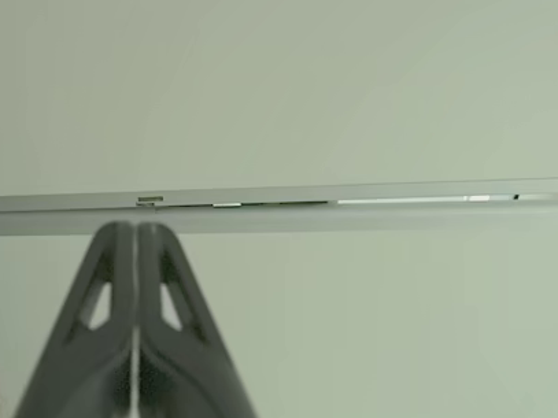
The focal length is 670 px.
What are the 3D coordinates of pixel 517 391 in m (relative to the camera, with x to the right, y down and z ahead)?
(0.402, 0.316, 1.289)

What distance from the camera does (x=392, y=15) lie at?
0.792m

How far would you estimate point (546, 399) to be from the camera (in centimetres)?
131.2

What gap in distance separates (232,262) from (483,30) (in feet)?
1.459

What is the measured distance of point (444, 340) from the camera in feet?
3.872

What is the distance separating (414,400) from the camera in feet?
4.194

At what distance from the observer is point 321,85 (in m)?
0.839

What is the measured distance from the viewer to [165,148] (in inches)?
34.13

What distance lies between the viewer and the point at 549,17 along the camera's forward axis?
82.1cm

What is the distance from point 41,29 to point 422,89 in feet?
1.487

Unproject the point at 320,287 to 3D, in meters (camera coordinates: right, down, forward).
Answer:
(0.059, 0.119, 1.069)

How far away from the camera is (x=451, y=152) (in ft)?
3.048

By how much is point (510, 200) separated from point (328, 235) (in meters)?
0.239

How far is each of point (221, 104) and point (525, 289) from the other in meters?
0.572

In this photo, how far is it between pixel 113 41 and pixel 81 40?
0.120 ft

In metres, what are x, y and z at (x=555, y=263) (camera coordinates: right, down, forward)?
(0.390, 0.080, 1.092)

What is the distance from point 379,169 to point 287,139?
5.21 inches

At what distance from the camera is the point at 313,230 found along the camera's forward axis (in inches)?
39.01
